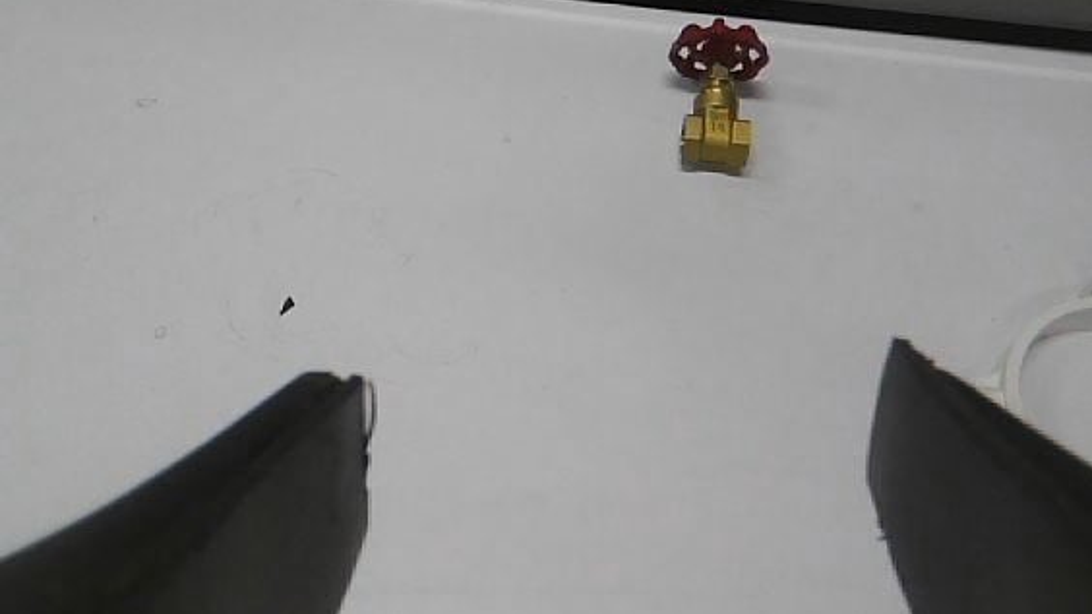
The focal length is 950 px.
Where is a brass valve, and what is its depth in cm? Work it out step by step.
Location: (717, 55)
Endpoints: (719, 20), (719, 167)
Span in pixels = 167 - 20 = 147 px
True span ~ 7.4 cm
Distance from the camera = focal length * true span / span in pixels = 950 * 7.4 / 147 = 47.8 cm
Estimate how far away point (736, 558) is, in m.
0.364
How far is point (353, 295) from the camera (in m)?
0.421
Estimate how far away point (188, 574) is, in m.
0.077
